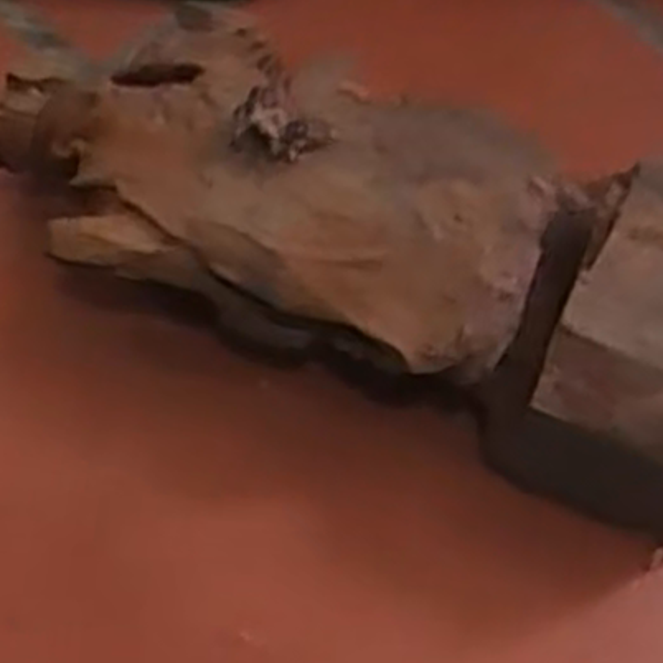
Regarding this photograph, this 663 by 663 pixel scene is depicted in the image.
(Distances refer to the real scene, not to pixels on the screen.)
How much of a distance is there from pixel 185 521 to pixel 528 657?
0.16 m

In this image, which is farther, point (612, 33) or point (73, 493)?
point (612, 33)

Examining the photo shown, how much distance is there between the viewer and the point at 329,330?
0.54 meters

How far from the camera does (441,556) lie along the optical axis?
1.817 ft

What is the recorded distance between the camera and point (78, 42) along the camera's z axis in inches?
28.15

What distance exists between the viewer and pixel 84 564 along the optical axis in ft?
1.77

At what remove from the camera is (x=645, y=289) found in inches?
20.71

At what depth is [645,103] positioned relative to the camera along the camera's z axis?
0.71 metres

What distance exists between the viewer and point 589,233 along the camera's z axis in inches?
21.36

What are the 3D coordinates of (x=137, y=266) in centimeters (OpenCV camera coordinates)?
(-8.5, -2.8, 54.1)

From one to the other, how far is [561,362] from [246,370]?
0.508 ft

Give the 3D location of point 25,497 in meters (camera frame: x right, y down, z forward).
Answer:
(-0.141, 0.076, 0.551)

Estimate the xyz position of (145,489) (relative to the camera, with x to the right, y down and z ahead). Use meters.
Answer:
(-0.086, 0.073, 0.561)

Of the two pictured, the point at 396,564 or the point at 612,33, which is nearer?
the point at 396,564

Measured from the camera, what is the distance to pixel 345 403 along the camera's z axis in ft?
1.92

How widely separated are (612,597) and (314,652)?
0.442 ft

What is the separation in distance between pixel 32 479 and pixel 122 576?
0.06 m

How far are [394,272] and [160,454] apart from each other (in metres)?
0.14

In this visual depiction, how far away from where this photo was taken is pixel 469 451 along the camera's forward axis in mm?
577

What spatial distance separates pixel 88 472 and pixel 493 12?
35.5cm
